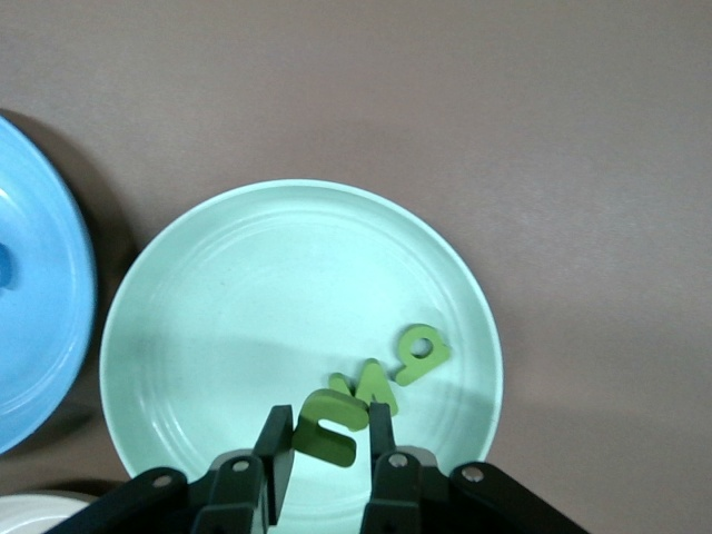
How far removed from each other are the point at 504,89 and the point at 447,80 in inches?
1.17

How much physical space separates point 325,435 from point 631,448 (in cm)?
19.7

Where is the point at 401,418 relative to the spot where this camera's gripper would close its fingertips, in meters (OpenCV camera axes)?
(0.035, 0.025, 0.078)

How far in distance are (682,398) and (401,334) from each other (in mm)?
164

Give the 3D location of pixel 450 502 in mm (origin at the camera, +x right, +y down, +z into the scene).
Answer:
(23, 58, 106)

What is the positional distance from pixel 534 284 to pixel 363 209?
10.2 centimetres

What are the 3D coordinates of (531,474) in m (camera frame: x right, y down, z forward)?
(0.100, 0.119, 0.247)

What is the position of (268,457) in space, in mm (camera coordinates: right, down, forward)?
(-26, 54, 123)

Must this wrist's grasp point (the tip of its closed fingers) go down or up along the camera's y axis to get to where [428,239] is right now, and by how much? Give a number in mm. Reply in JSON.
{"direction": "up", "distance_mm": 74}

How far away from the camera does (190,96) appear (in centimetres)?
22.6

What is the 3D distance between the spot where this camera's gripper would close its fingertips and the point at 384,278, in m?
0.091

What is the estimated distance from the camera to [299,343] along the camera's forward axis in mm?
237

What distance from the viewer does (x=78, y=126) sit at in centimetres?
22.8

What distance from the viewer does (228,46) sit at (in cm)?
22.3

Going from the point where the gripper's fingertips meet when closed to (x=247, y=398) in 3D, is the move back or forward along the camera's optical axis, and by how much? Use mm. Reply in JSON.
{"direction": "forward", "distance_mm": 77}

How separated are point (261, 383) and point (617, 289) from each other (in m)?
0.203

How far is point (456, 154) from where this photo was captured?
0.227m

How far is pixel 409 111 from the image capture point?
0.225 meters

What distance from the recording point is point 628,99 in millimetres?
222

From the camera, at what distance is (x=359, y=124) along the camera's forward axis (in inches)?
8.87

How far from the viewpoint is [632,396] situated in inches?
9.49

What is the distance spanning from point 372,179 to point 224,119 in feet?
0.277
